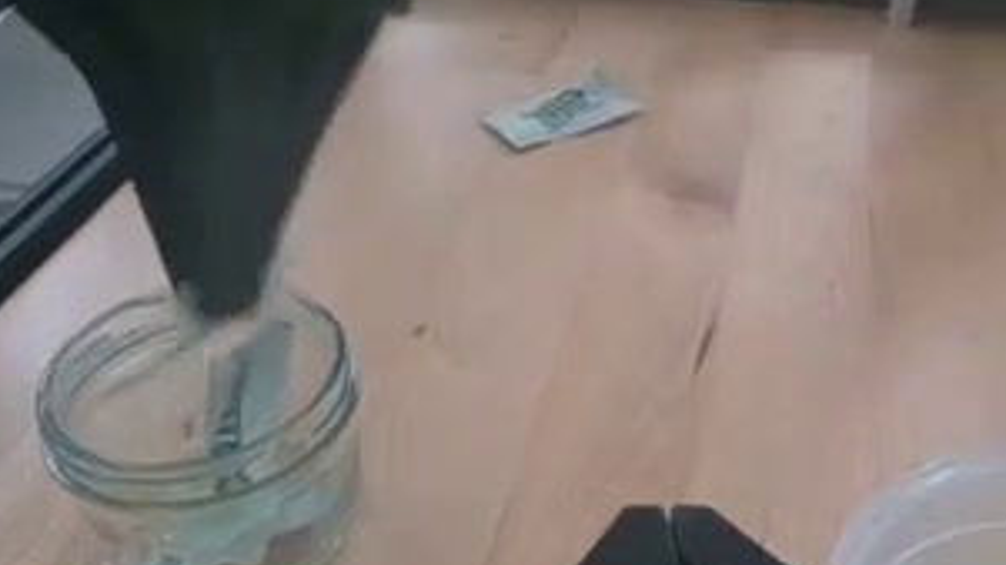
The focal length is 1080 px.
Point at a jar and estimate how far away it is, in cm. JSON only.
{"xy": [195, 416], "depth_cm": 26.9}
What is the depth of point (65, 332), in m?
0.339
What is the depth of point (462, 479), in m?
0.288
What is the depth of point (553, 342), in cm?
33.4
